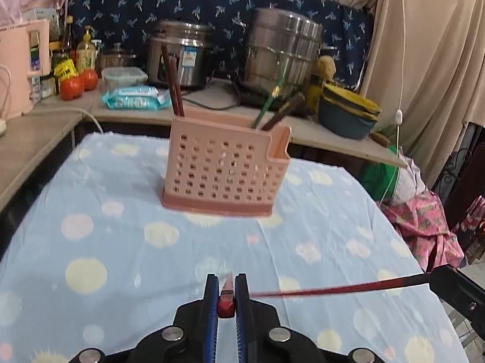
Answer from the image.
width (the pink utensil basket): 7 in
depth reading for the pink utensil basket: 15 in
